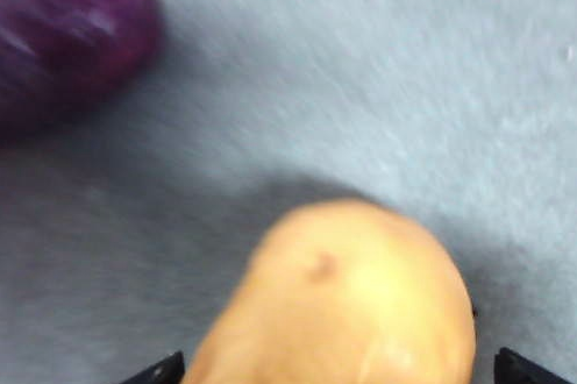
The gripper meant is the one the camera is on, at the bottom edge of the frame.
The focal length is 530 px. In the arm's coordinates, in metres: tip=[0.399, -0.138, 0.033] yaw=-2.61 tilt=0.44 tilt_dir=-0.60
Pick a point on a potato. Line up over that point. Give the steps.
Potato: at (322, 376)
Spot straight below the gripper: (341, 368)
Gap right in the picture ~ 0.004 m
Gap up in the picture ~ 0.005 m
Picture right, in the arm's axes = (cos(yaw), sin(yaw)) = (cos(-2.61), sin(-2.61)) = (-0.862, -0.507)
Picture up, in the arm's axes = (-sin(yaw), cos(yaw)) = (0.507, -0.862)
Move = gap right * picture right + gap up * picture up = 0.004 * (-0.862, -0.507) + 0.005 * (0.507, -0.862) = (-0.001, -0.006) m
New position = tip + move = (0.399, -0.138) + (-0.001, -0.006) = (0.398, -0.144) m
Length of the move = sqrt((-0.001)**2 + (-0.006)**2) = 0.006 m
Already lined up (within 0.02 m)? 0.006 < 0.02, so yes
